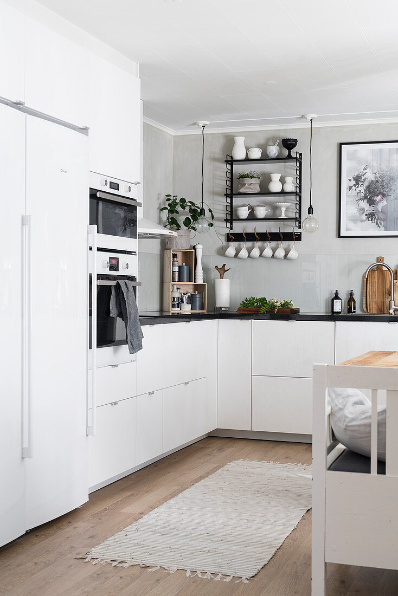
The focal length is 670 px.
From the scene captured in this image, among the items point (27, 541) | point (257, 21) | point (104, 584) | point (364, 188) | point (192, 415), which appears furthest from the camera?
point (364, 188)

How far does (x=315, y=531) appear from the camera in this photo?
7.10 ft

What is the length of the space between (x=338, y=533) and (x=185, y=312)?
3.46 m

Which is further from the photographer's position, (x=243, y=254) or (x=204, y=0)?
(x=243, y=254)

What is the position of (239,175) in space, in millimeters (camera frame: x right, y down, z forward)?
(356, -1065, 5797)

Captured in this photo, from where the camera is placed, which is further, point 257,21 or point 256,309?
point 256,309

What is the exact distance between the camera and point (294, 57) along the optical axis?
4.11 metres

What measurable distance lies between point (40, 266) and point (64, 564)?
4.05 feet

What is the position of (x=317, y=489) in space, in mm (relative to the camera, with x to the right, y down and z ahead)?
(385, 623, 2164)

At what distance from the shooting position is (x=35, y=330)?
9.45 ft

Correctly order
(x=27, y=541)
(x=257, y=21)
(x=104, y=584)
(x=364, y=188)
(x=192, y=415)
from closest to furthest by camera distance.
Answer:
(x=104, y=584) → (x=27, y=541) → (x=257, y=21) → (x=192, y=415) → (x=364, y=188)

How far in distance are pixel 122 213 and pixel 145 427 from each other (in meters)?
1.27

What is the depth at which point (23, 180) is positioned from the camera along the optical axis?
2805 mm

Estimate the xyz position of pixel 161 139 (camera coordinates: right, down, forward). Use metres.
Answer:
(-0.33, -1.39, 5.82)

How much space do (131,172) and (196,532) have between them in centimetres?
202

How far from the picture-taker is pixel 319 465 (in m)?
2.16

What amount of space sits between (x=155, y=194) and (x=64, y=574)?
375 cm

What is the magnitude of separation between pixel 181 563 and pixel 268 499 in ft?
3.15

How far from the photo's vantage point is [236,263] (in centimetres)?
590

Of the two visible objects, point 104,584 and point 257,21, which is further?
point 257,21

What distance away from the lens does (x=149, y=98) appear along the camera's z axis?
4.99 meters

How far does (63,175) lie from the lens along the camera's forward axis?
307 cm

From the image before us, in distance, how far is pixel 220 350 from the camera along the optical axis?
513cm
